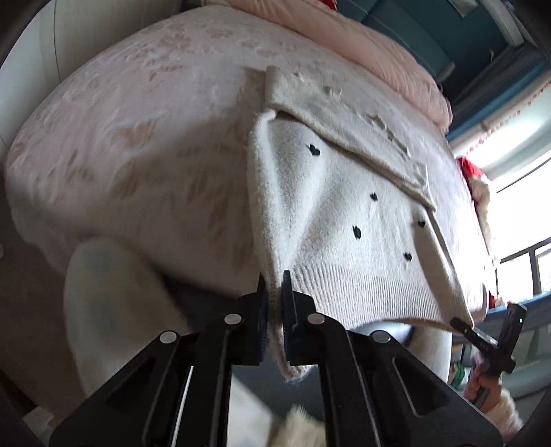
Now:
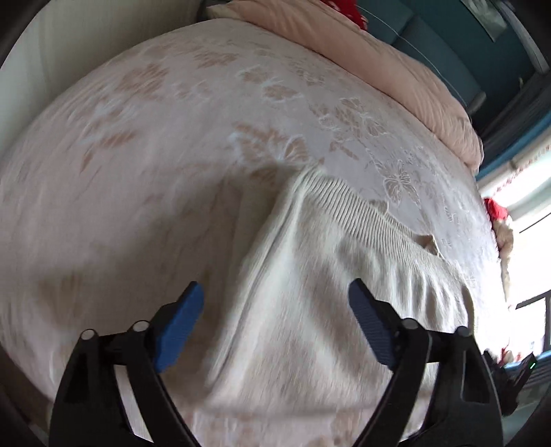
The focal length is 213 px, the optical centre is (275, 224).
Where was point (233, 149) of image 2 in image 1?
[242, 77]
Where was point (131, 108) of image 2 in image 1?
[174, 55]
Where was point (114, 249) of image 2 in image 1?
[180, 110]
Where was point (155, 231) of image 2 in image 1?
[205, 104]
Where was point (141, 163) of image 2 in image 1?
[191, 78]
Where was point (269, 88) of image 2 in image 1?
[260, 51]
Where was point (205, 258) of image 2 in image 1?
[235, 116]
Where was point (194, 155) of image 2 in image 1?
[221, 78]
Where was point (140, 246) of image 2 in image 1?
[197, 109]
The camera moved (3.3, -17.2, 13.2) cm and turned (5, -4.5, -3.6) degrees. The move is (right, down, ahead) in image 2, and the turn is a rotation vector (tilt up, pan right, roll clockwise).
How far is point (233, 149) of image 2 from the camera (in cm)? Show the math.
Same point in image 1: (242, 77)
Lens distortion: too large to triangulate
Depth ≈ 24.1 cm
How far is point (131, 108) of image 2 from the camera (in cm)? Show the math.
Same point in image 1: (174, 55)
Lens distortion: too large to triangulate
Depth ≈ 20.2 cm
